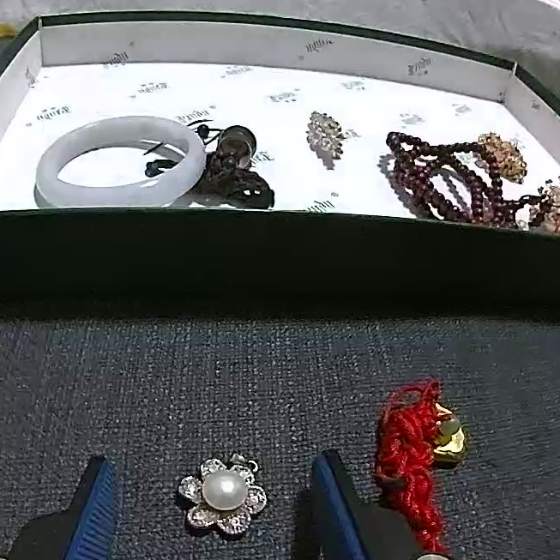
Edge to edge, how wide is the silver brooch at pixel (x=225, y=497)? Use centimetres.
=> 1.8 cm
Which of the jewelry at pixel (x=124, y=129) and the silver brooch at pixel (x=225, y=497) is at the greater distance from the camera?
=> The jewelry
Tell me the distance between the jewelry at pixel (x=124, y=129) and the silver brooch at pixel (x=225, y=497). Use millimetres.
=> 170 mm
